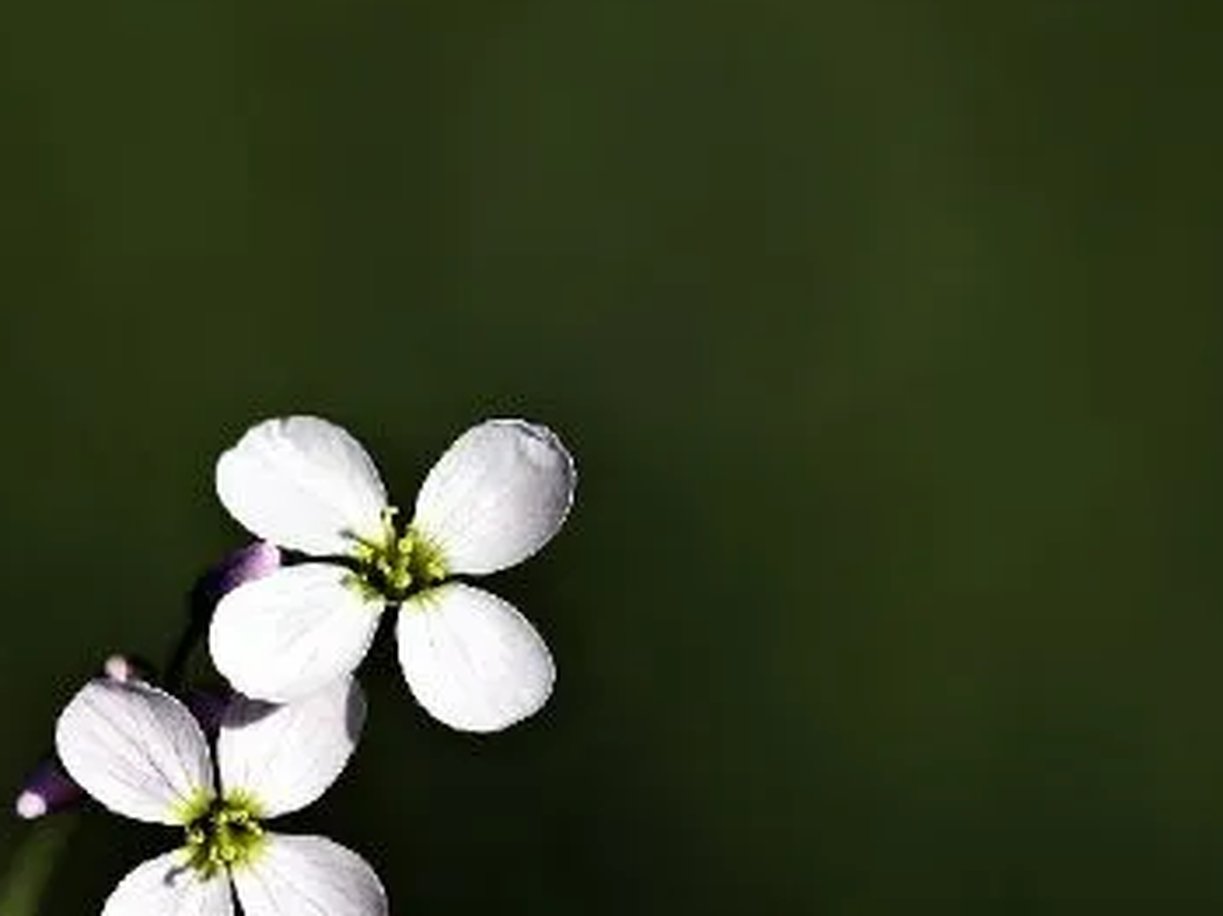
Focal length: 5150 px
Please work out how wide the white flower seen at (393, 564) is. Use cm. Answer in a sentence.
For the white flower seen at (393, 564), the width is 1.4 cm.
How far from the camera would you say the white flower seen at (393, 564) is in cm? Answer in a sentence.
Measured from the camera, the white flower seen at (393, 564) is 22.0 cm away.
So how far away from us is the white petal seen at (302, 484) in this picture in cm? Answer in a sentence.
The z-distance from the camera to the white petal seen at (302, 484) is 22.1 cm.
